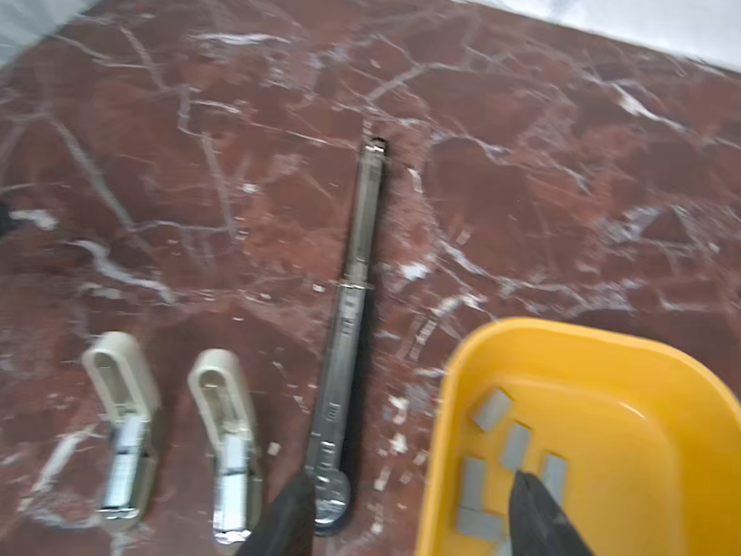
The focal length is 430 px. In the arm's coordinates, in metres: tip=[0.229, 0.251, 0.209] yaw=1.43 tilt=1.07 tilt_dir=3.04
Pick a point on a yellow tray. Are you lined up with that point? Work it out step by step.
Yellow tray: at (706, 458)
Where the gripper would land if lowered vertically: (419, 530)
Gap right in the image ~ 0.165 m
Gap up in the image ~ 0.034 m
Image right, in the arm's axes = (cos(yaw), sin(yaw)) = (cos(1.43), sin(1.43)) = (0.140, 0.990)
Image up, in the arm's axes = (-sin(yaw), cos(yaw)) = (-0.990, 0.140)
Move = gap right * image right + gap up * image up = 0.165 * (0.140, 0.990) + 0.034 * (-0.990, 0.140) = (-0.011, 0.168) m
New position = tip + move = (0.229, 0.251) + (-0.011, 0.168) = (0.218, 0.419) m
Length of the move = sqrt((-0.011)**2 + 0.168**2) = 0.168 m
Lined up (within 0.02 m)? 0.168 >= 0.02, so no
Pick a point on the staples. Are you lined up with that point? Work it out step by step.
Staples: at (514, 448)
Where the gripper would land if lowered vertically: (419, 530)
Gap right in the image ~ 0.058 m
Gap up in the image ~ 0.044 m
Image right, in the arm's axes = (cos(yaw), sin(yaw)) = (cos(1.43), sin(1.43)) = (0.140, 0.990)
Image up, in the arm's axes = (-sin(yaw), cos(yaw)) = (-0.990, 0.140)
Move = gap right * image right + gap up * image up = 0.058 * (0.140, 0.990) + 0.044 * (-0.990, 0.140) = (-0.035, 0.064) m
New position = tip + move = (0.229, 0.251) + (-0.035, 0.064) = (0.194, 0.315) m
Length of the move = sqrt((-0.035)**2 + 0.064**2) = 0.073 m
Lined up (within 0.02 m)? 0.073 >= 0.02, so no
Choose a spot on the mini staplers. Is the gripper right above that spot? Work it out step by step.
Mini staplers: at (120, 384)
Where the gripper would land if lowered vertically: (419, 530)
Gap right in the image ~ -0.185 m
Gap up in the image ~ 0.076 m
Image right, in the arm's axes = (cos(yaw), sin(yaw)) = (cos(1.43), sin(1.43)) = (0.140, 0.990)
Image up, in the arm's axes = (-sin(yaw), cos(yaw)) = (-0.990, 0.140)
Move = gap right * image right + gap up * image up = -0.185 * (0.140, 0.990) + 0.076 * (-0.990, 0.140) = (-0.101, -0.173) m
New position = tip + move = (0.229, 0.251) + (-0.101, -0.173) = (0.128, 0.078) m
Length of the move = sqrt((-0.101)**2 + (-0.173)**2) = 0.200 m
Lined up (within 0.02 m)? 0.200 >= 0.02, so no
